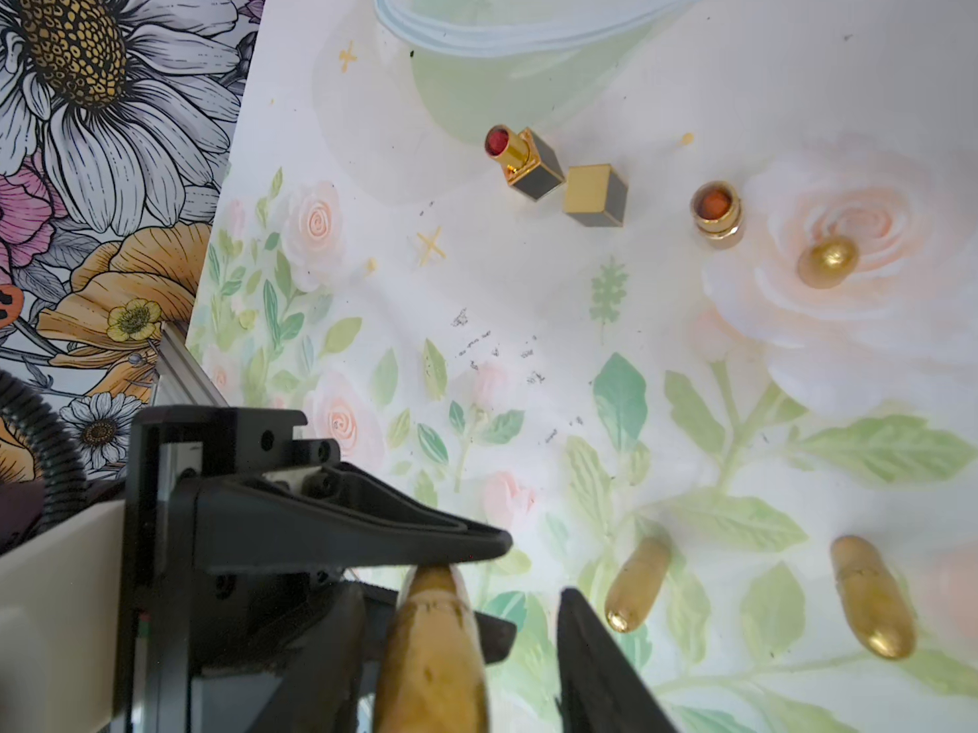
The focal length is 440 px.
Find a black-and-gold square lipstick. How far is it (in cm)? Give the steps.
Position in the image: (520, 151)
Edge pixels: (503, 172), (544, 142)
Apparent span = √((544 - 503)² + (172 - 142)²) = 51 px
True span ≈ 2.9 cm
Distance = focal length × true span / apparent span = 440 × 2.9 / 51 = 25.0 cm
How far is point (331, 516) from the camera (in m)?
0.120
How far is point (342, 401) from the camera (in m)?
0.406
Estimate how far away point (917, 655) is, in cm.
19.5
